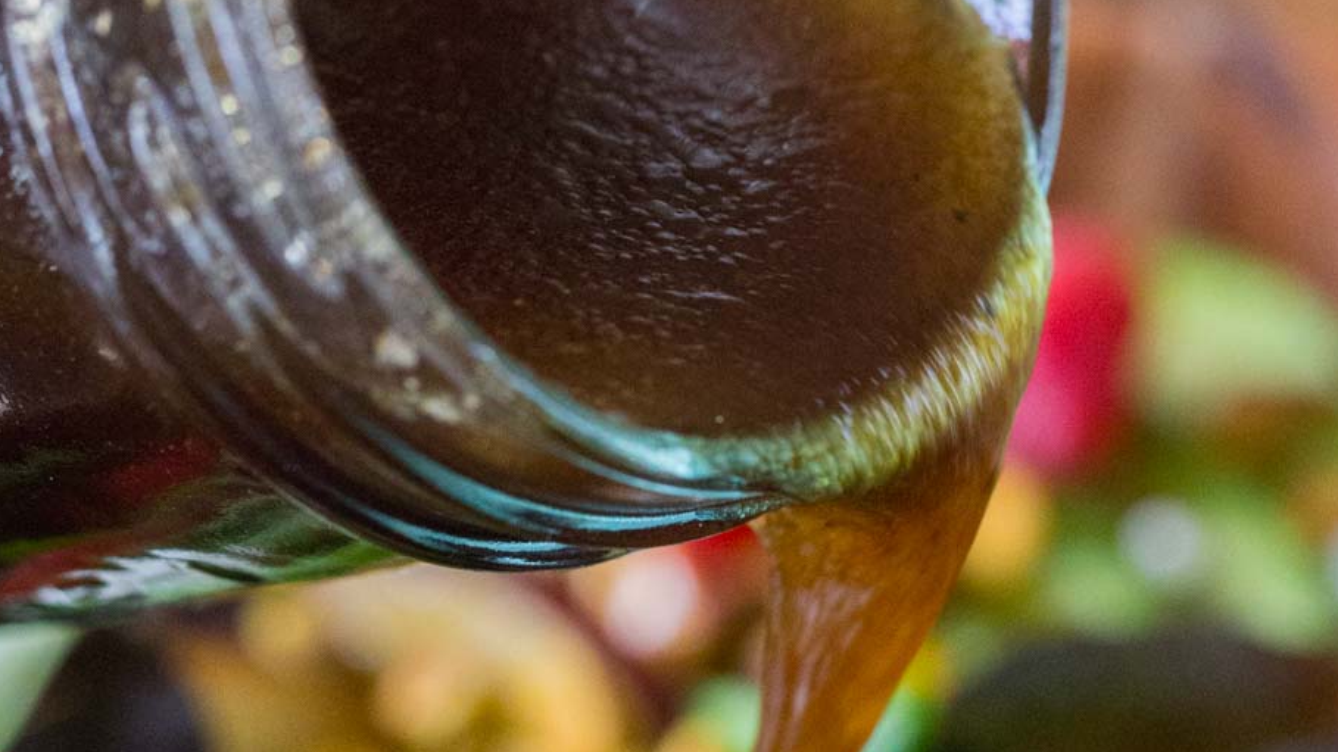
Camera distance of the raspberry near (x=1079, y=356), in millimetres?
363
